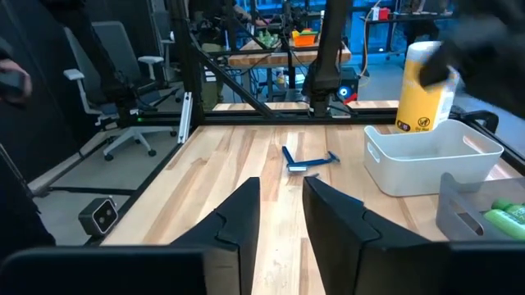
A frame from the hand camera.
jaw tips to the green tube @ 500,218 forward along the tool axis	9 inches
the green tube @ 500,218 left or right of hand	right
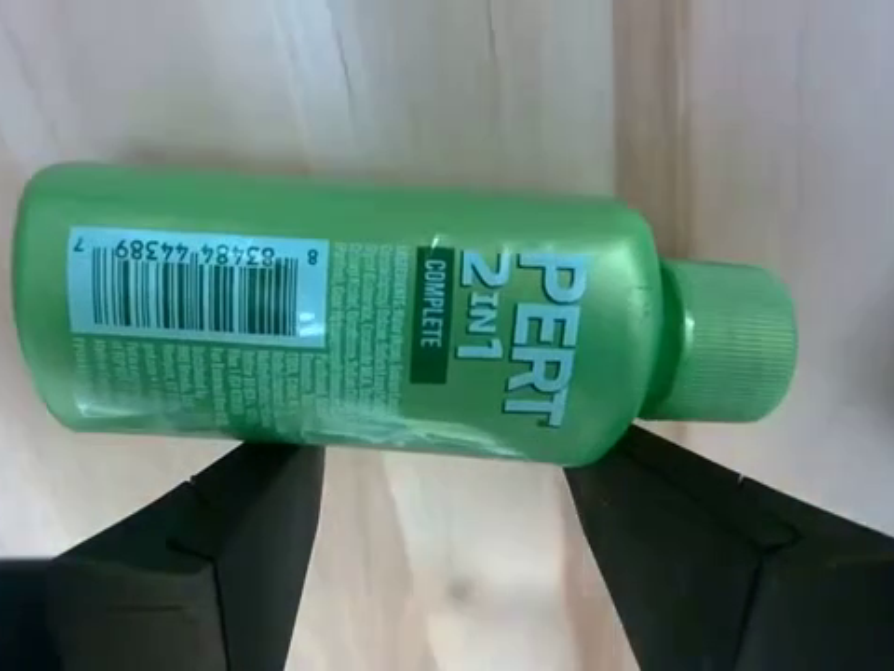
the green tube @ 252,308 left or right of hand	left
